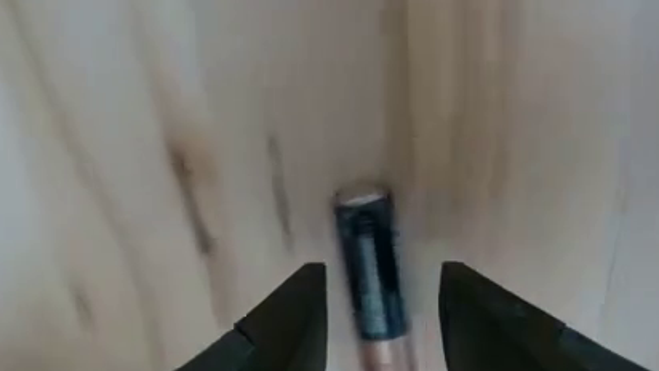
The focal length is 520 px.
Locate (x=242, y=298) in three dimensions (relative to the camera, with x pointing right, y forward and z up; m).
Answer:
(-0.021, 0.125, -0.027)

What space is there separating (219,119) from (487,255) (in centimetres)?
6.6

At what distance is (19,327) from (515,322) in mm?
122

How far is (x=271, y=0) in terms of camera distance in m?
0.101

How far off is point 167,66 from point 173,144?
0.017m

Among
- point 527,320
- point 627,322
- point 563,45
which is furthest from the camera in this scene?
point 627,322

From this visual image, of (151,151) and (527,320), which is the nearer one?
(527,320)

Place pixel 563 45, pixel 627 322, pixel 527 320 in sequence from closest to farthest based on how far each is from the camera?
pixel 527 320, pixel 563 45, pixel 627 322

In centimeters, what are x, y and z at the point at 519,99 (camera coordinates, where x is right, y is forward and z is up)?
(3.8, 10.5, 1.7)

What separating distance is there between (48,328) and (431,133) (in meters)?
0.107

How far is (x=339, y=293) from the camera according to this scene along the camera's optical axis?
0.123 m

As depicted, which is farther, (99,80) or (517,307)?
(99,80)

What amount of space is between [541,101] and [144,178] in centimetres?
8.6

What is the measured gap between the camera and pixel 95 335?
13.1 cm

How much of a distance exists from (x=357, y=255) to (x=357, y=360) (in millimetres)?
35

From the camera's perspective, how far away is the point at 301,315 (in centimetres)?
7.9

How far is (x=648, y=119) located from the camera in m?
0.105

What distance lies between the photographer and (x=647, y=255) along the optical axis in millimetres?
116

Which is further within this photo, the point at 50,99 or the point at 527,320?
the point at 50,99

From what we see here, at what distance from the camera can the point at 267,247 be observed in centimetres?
12.0

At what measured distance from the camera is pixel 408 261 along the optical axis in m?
0.119

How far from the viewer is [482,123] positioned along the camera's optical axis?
0.107m

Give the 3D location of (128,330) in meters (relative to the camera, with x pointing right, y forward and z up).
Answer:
(-0.051, 0.130, -0.037)
